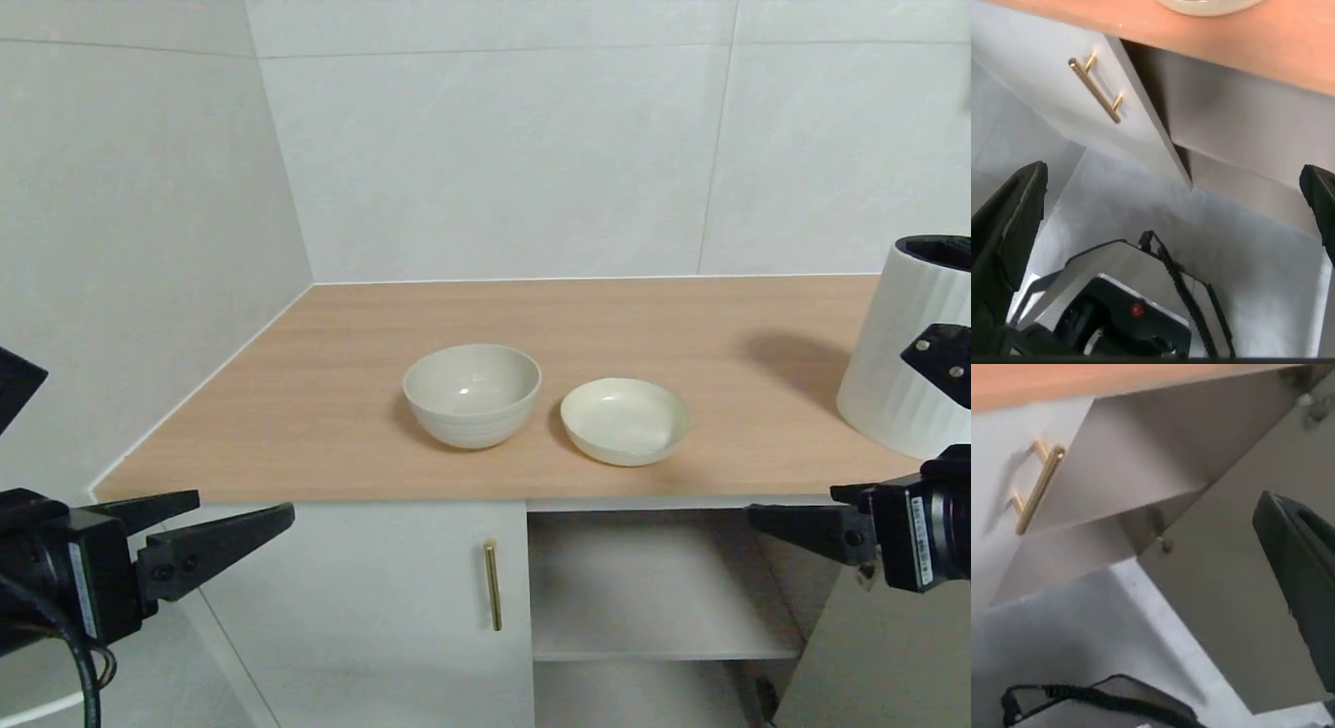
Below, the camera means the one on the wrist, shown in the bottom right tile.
1. What depth does the camera see the spot at pixel (1169, 726) at, in inches? Roughly is fine. Digits only.
30
2. Depth check: is the spot at pixel (1192, 554) in front of the spot at pixel (1153, 472) from the camera's point of view?
No
3. How far away from the viewer does the spot at pixel (1225, 560) sit, in inches? Roughly is fine. Digits only.
36
4. Which is farther out, the spot at pixel (1156, 682) or the spot at pixel (1055, 721)?
spot at pixel (1156, 682)
5. distance camera the spot at pixel (1213, 581)
Give it in inches. Roughly is fine. Digits only.
38
